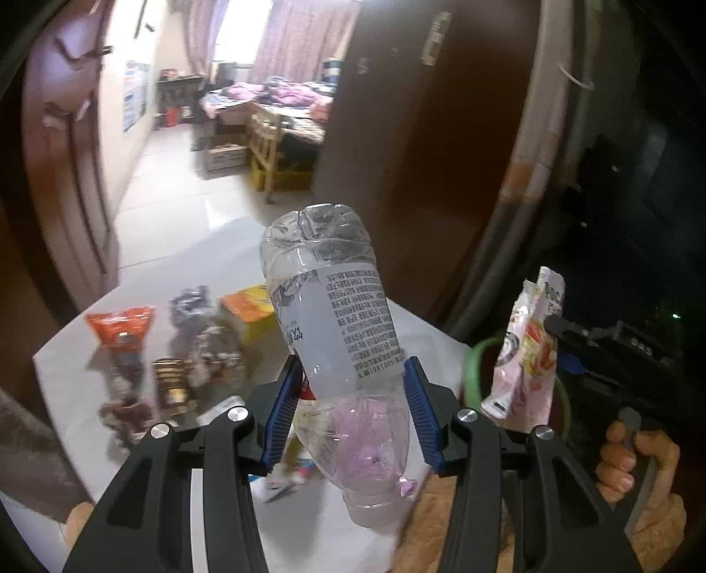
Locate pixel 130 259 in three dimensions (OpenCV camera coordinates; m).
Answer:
(-1.059, -0.177, 0.941)

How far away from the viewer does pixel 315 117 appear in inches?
69.44

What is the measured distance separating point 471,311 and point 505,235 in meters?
0.167

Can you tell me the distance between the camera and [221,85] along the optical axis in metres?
2.718

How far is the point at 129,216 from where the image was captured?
3.739 feet

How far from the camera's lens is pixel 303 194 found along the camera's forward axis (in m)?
1.667

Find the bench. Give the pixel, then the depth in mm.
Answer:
(146, 273), 375 mm

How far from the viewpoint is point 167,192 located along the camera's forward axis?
1389 mm

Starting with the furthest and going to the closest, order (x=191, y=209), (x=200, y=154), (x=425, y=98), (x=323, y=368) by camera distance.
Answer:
(x=200, y=154) → (x=191, y=209) → (x=425, y=98) → (x=323, y=368)

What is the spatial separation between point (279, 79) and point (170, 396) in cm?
284.8

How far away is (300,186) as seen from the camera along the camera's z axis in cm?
164.5

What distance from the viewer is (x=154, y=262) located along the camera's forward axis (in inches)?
38.50

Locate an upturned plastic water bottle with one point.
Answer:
[335, 317]

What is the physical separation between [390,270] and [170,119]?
411.2 centimetres

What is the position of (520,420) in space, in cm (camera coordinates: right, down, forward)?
(12.9, 9.7, 16.8)

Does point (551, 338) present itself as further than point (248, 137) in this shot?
No

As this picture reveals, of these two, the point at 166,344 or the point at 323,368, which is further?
the point at 166,344

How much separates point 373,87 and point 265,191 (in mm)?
1116

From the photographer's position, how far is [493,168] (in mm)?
351
